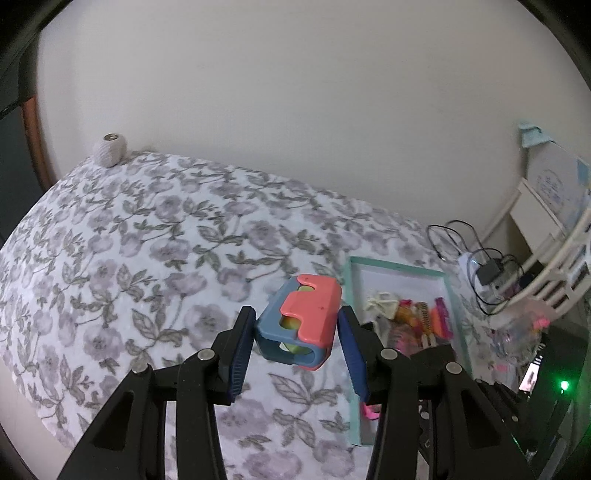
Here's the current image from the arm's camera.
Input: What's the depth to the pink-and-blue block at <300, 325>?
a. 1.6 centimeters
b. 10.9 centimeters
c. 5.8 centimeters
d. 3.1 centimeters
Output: b
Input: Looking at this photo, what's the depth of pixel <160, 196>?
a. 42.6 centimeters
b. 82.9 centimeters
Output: a
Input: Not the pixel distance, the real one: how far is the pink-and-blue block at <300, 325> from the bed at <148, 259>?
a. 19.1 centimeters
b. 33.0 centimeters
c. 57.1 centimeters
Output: b
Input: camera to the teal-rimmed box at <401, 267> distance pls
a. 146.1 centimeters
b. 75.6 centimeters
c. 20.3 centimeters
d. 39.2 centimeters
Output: d
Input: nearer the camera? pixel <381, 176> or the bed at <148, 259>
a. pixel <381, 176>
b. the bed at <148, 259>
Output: b
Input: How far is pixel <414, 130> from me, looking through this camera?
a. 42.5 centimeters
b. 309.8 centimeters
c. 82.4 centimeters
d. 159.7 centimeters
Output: a
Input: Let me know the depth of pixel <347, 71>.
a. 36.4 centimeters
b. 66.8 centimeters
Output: a
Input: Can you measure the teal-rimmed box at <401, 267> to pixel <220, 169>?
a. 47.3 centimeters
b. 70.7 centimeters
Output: a
